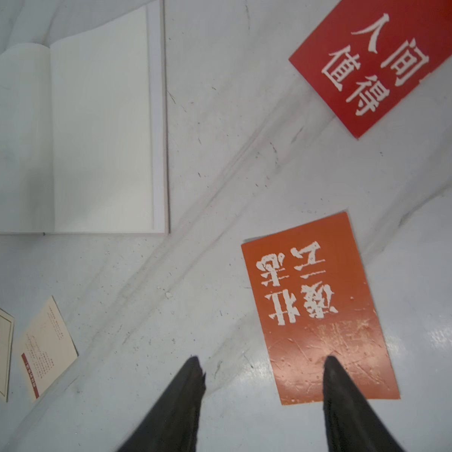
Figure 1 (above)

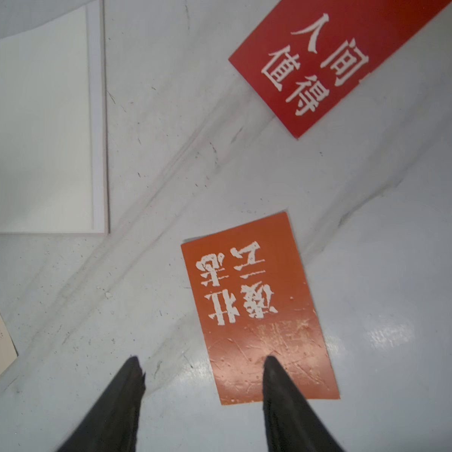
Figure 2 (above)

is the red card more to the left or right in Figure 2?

right

